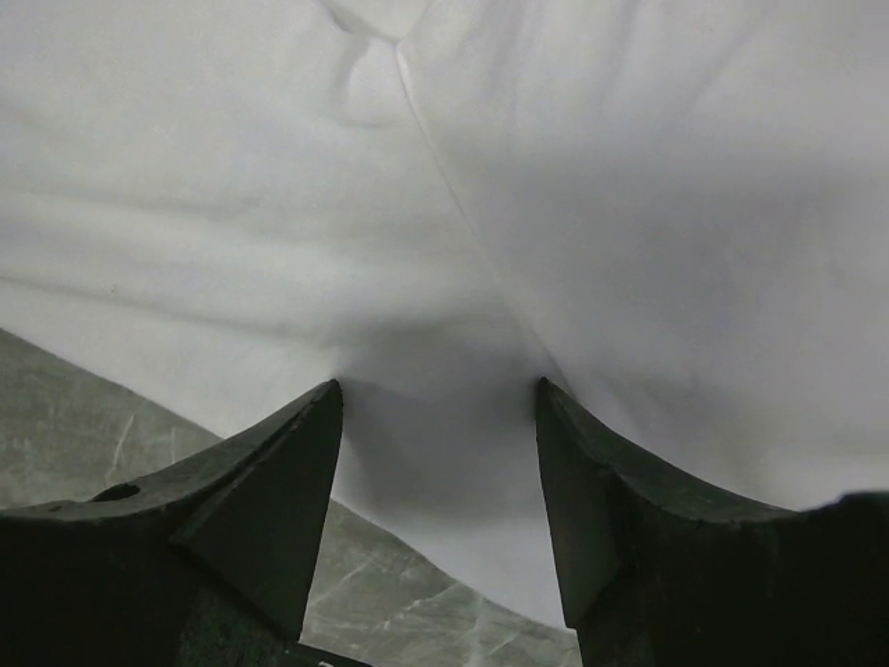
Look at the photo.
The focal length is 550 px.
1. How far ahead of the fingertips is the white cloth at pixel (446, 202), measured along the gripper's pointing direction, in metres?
Looks like 0.024 metres.
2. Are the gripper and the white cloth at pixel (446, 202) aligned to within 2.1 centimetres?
no
